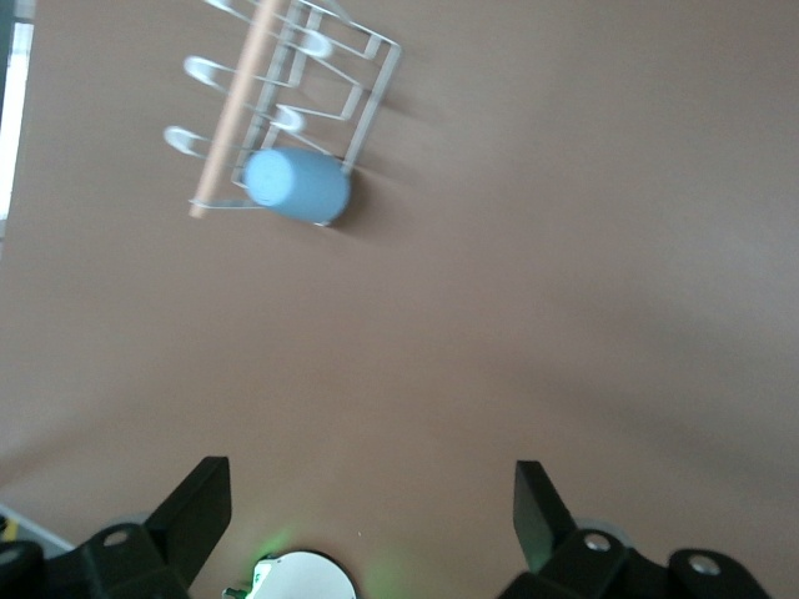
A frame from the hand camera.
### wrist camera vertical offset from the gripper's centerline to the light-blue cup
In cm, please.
That's 15.1 cm up, gripper frame.

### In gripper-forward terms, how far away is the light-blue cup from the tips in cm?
About 31.1 cm, forward only.

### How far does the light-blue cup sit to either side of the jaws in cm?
About 8.7 cm left, I think.

